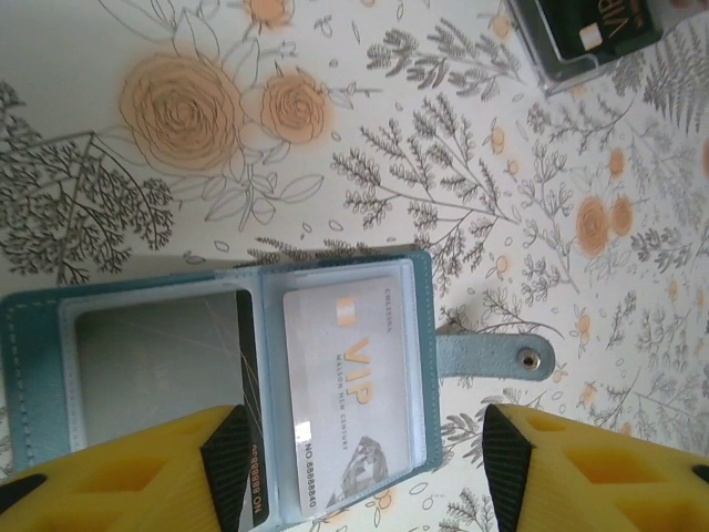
**Question:** Forward gap along the approach axis between gripper tips and the card holder near (106, 360)? [cm]
**Answer:** 2.7 cm

**Question:** How big is the gap between the gripper tips and the whitish VIP credit card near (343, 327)? [cm]
**Answer:** 7.7 cm

**Question:** The card holder near (106, 360), left of the hand or right of it?
**Answer:** Left

